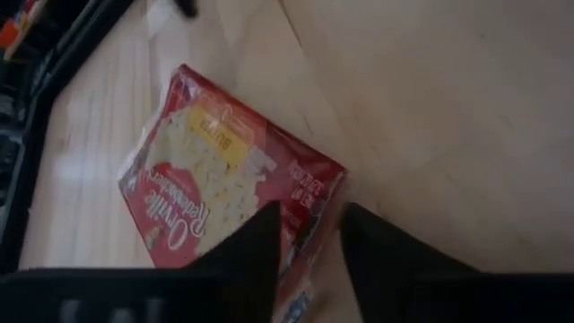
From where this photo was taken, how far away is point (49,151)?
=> 37.2 cm
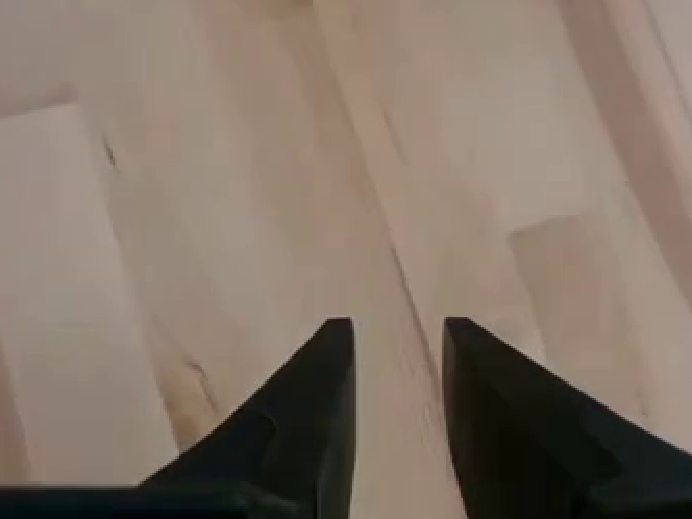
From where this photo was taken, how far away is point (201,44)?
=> 23.8 cm
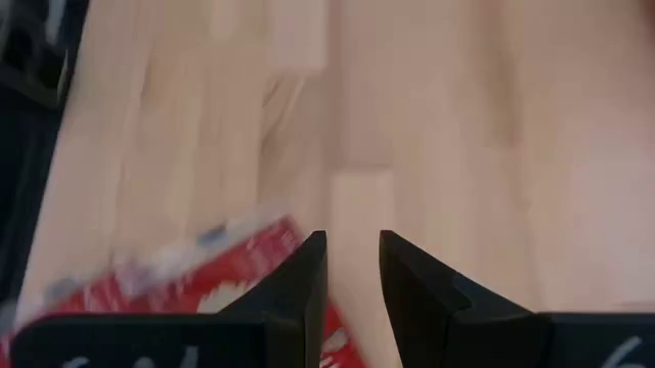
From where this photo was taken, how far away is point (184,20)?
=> 26.6 cm
